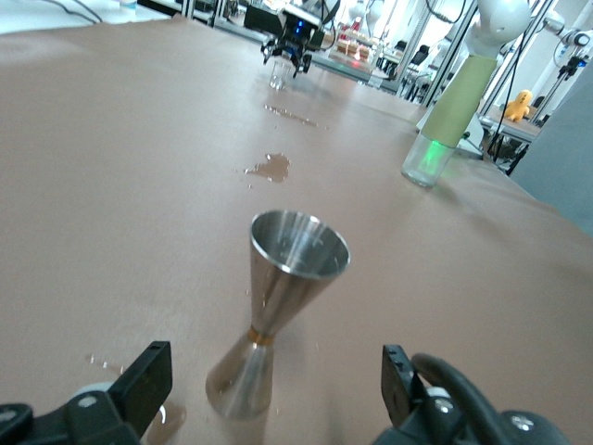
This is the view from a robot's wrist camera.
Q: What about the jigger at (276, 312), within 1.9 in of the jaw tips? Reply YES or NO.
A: YES
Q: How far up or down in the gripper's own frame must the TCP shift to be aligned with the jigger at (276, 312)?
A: up by 0.8 in
